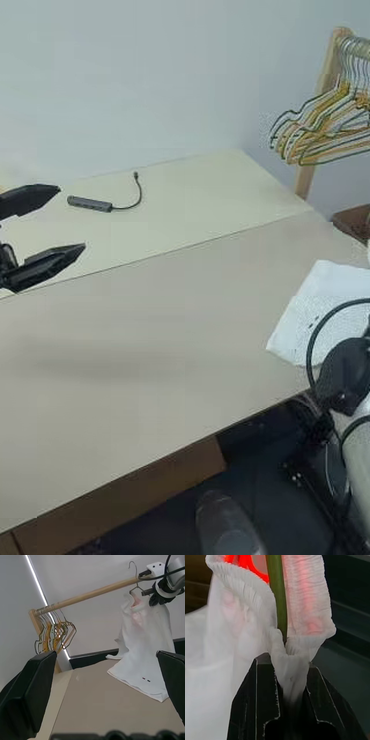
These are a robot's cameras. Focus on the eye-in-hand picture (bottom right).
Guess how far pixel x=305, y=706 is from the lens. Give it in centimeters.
Roughly 6.5cm.
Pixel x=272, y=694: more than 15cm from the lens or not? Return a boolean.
false
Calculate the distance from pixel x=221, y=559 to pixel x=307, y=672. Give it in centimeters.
They're about 8.3cm apart.
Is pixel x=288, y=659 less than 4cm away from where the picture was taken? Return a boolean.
false
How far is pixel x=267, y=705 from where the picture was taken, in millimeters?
Close to 60mm.
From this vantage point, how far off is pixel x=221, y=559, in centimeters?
11.6cm.
